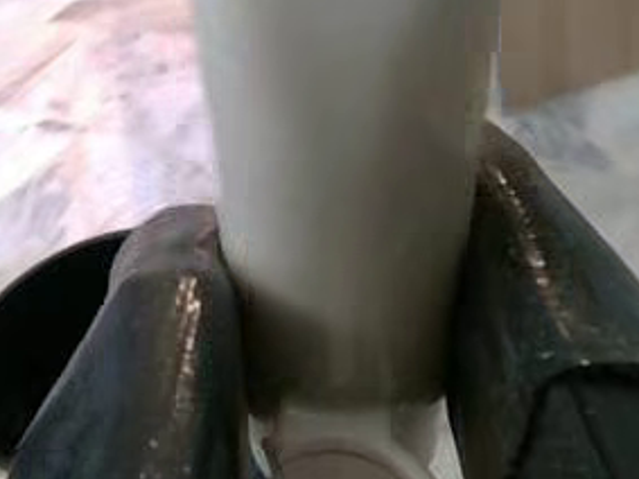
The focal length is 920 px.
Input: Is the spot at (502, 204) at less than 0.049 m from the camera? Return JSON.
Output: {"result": false}
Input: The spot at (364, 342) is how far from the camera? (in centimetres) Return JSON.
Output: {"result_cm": 7.8}
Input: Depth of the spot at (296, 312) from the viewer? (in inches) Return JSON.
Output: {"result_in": 3.1}
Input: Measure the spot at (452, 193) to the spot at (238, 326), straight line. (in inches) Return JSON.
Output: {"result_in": 0.8}
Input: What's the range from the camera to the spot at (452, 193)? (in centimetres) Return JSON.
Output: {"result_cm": 7.3}
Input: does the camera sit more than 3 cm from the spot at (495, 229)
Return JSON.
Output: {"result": true}
